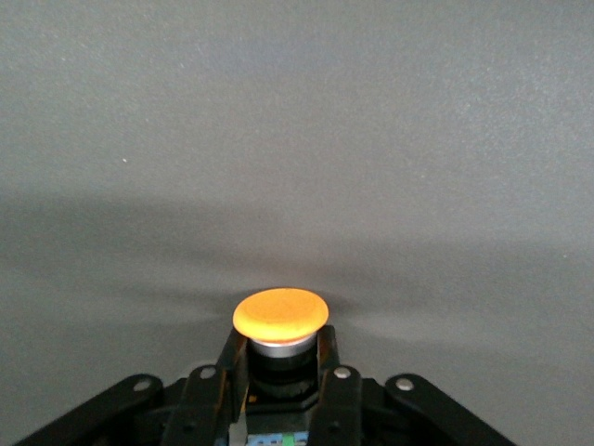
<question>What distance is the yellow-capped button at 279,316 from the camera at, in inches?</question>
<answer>5.7 in from the camera.</answer>
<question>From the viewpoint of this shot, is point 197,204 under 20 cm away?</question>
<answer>yes</answer>
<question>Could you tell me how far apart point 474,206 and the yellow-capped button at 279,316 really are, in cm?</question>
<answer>Close to 9.9 cm.</answer>
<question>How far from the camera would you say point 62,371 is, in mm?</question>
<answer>It's about 172 mm away.</answer>
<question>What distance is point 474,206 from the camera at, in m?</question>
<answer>Looks like 0.161 m.</answer>
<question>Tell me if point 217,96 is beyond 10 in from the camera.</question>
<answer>no</answer>
